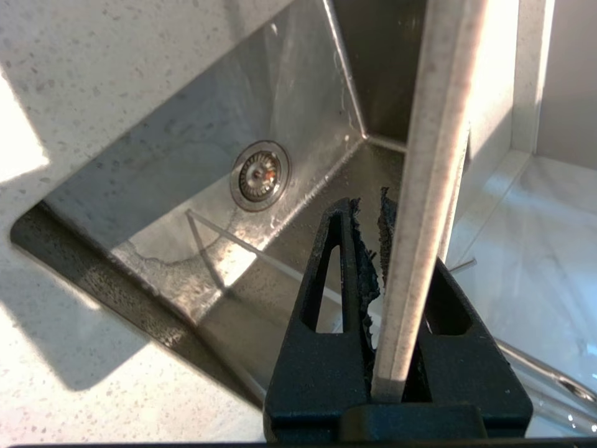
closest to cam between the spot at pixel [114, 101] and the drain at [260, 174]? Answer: The spot at pixel [114, 101]
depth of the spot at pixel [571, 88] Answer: Around 63.3cm
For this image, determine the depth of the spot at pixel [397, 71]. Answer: Around 62.2cm
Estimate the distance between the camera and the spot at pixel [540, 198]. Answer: Around 69.7cm
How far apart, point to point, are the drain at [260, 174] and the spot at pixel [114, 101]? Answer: Around 39.8cm
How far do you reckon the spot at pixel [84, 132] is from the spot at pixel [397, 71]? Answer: Around 50.8cm
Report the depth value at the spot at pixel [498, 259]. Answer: Around 64.8cm
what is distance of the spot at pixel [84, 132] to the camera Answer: Around 24.2cm
